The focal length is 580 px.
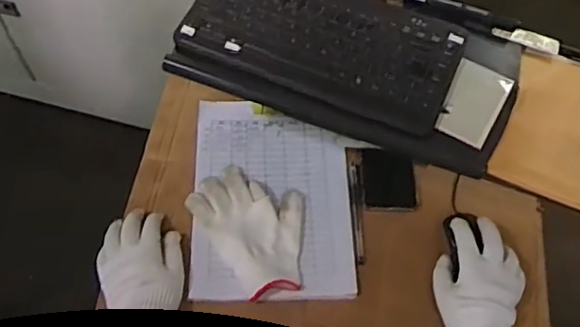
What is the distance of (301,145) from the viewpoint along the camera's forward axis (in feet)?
2.713

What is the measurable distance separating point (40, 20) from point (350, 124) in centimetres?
87.2

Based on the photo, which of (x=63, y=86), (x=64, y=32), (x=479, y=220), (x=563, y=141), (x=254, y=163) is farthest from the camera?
(x=63, y=86)

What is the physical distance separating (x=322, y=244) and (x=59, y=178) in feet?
2.688

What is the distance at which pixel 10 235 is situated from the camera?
126.1 centimetres

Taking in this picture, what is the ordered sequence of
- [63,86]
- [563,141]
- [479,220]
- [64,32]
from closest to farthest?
[563,141], [479,220], [64,32], [63,86]

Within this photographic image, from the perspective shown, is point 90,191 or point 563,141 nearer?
point 563,141

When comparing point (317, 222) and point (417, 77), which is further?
point (317, 222)

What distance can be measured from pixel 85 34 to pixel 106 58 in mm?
64

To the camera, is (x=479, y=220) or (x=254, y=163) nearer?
(x=479, y=220)

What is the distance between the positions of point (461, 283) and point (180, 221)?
1.193ft

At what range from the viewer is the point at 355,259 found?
742mm

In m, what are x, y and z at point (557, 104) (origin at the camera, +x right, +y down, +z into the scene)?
(0.305, -0.067, 0.654)

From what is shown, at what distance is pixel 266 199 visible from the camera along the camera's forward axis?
769 mm

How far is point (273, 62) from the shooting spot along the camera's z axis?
0.654 meters

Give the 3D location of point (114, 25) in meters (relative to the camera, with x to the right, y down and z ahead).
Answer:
(-0.363, -0.285, 1.192)

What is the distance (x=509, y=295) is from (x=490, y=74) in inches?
10.35

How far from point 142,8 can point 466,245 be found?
0.763 metres

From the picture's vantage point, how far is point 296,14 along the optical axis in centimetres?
68.0

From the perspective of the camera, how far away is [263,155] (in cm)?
82.2

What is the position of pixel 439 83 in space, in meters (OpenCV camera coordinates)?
(0.166, -0.089, 0.639)

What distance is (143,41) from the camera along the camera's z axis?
1.174 m

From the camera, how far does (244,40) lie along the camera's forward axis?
66.7 cm
